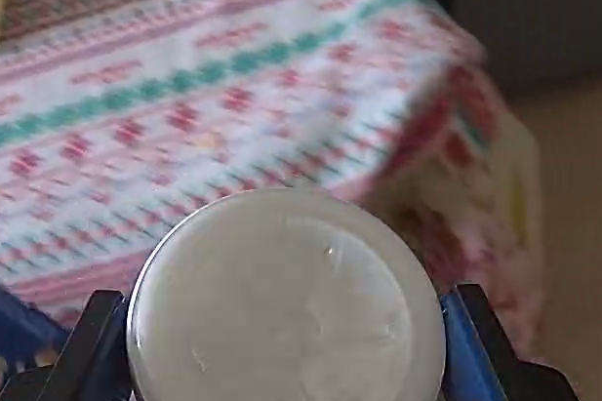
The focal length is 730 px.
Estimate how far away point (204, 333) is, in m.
0.09
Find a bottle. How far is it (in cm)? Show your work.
Pixel: (286, 340)
Opposite edges: (131, 373), (442, 313)
Size in the image = √((442 − 131)² + (373 − 313)²) = 317 px
True size ≈ 3.9 cm
Distance from the camera = focal length × true size / size in the image = 730 × 3.9 / 317 = 9.0 cm
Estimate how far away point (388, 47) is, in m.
0.36
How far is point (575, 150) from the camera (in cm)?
71.7
